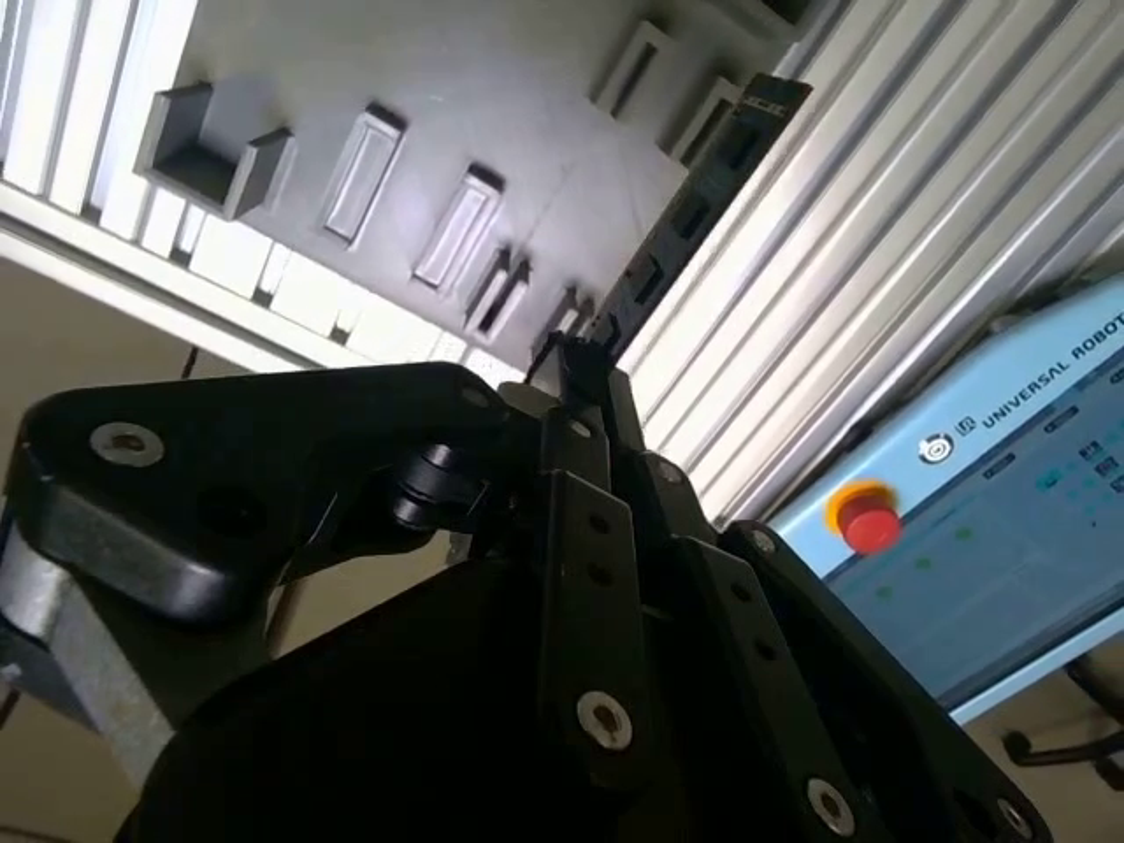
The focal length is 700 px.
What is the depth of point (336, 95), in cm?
28.4
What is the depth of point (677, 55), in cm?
28.1
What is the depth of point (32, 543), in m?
0.066
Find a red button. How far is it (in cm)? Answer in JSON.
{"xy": [868, 522], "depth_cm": 34.9}
